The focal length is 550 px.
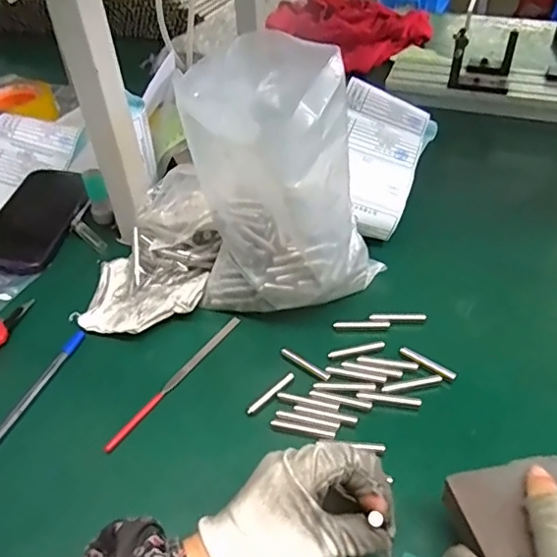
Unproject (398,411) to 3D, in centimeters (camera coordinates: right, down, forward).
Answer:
(9.2, 10.1, 42.1)

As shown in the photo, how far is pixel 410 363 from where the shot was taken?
0.450 meters

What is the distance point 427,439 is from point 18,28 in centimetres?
121.0

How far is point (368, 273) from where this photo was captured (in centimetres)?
54.0

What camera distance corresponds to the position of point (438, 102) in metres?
0.792

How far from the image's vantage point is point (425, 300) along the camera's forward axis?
0.511 meters

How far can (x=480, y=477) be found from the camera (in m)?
0.322

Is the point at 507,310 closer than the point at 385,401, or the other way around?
the point at 385,401

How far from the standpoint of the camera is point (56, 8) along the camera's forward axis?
1.408ft

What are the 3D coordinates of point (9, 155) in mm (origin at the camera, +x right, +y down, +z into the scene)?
(-337, -154, 689)

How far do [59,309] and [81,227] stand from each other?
126 mm

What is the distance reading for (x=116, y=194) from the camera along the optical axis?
0.551 m

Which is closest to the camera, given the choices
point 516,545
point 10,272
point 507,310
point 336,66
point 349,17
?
point 516,545

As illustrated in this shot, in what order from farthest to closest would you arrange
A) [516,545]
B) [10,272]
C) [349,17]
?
[349,17], [10,272], [516,545]

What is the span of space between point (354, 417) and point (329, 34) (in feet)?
2.505

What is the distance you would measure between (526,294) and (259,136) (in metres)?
0.317

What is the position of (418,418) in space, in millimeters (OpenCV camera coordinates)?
(107, 107, 419)

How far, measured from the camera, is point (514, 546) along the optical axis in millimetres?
287

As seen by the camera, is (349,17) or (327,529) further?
(349,17)

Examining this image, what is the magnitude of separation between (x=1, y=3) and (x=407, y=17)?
0.813 meters

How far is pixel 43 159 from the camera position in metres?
0.702

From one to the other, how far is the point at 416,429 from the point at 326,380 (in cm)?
7.8

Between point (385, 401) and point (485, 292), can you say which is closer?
point (385, 401)
